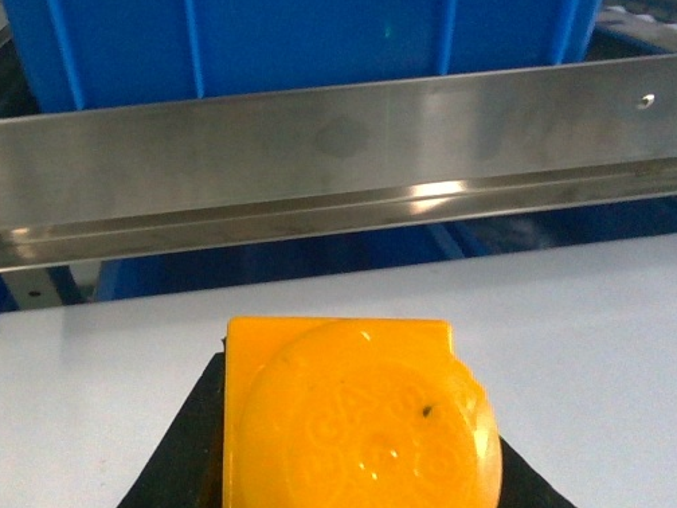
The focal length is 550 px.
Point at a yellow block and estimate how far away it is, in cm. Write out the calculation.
Pixel: (360, 445)
Edge pixels: (224, 440), (499, 440)
Span in pixels = 499 − 224 = 275 px
Physical span ≈ 3.3 cm
Distance = focal length × physical span / span in pixels = 550 × 3.3 / 275 = 6.6 cm
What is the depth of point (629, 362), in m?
0.370
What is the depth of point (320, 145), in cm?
31.2
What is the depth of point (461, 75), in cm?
29.8
